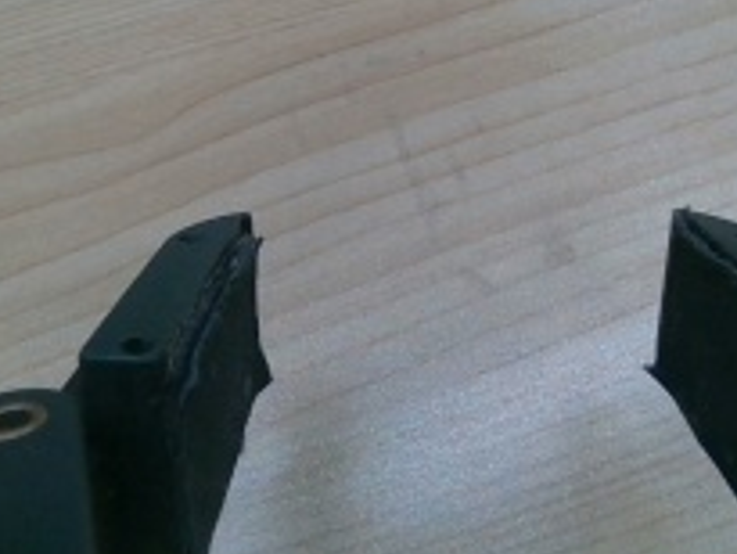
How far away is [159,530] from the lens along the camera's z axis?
7.6 cm

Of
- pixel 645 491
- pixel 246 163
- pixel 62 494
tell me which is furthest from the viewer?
pixel 246 163

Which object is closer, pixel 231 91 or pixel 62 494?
pixel 62 494

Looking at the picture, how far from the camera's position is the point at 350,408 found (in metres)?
0.139

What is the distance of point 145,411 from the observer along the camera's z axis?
0.234ft

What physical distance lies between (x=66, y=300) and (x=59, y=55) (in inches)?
2.40

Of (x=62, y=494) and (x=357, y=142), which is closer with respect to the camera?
(x=62, y=494)

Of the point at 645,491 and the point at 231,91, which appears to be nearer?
the point at 645,491

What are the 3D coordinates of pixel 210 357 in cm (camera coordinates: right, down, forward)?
(-1.6, 0.8, 8.2)

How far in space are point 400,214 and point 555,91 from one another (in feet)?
0.142

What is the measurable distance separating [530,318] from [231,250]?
0.068 metres

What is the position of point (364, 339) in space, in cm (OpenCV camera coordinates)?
(-0.1, 1.1, 14.3)

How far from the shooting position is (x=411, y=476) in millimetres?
133

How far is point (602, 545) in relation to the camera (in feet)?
0.415

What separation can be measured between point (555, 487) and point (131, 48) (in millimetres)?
129

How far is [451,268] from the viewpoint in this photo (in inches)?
5.82

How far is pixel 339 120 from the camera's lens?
0.163m

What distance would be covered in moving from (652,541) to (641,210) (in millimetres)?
60

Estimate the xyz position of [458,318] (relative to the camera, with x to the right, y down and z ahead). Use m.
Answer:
(0.017, 0.007, 0.144)

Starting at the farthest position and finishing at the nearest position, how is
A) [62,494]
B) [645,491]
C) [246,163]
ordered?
1. [246,163]
2. [645,491]
3. [62,494]

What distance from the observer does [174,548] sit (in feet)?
0.251

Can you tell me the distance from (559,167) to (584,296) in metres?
0.028

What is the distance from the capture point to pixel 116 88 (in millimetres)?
171
